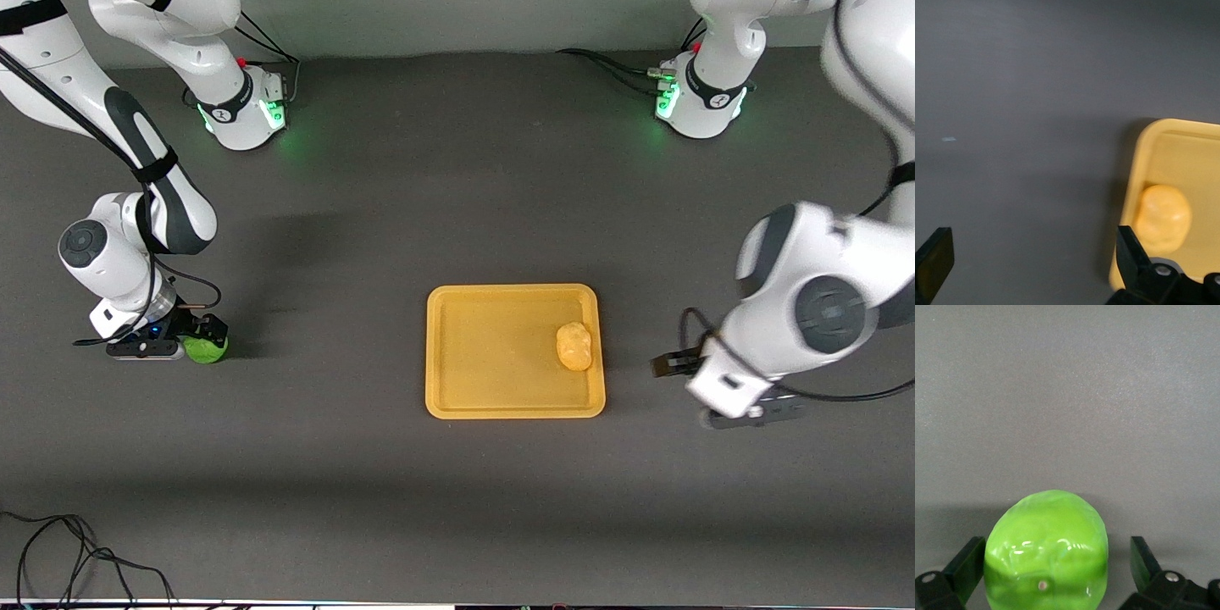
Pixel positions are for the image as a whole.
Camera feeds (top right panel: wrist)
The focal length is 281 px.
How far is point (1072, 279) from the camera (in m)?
0.429
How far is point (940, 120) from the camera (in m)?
0.377
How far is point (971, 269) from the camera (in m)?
0.432
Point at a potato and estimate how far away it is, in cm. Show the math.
Location: (1164, 217)
Opposite edges: (1153, 255), (1172, 186)
Size in the image = √((1172 − 1153)² + (255 − 186)²) = 72 px
Actual size ≈ 9.3 cm
Depth = focal length × actual size ÷ size in the image = 281 × 9.3 ÷ 72 = 36.3 cm
